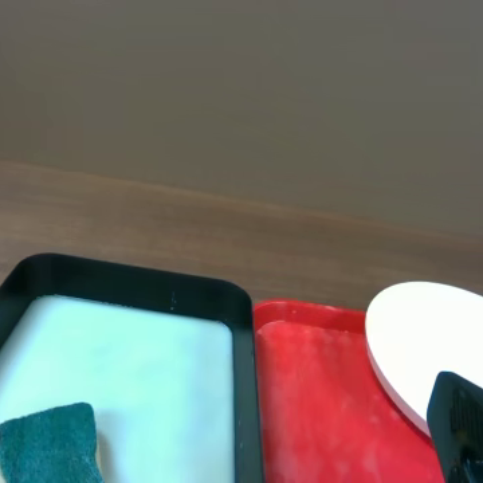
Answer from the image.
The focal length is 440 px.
Sweeping right in the camera image, does the gripper travel toward or away from the sponge?
Answer: away from
Gripper shoves the sponge sideways, camera view: which way does it go, right or left?
Answer: left
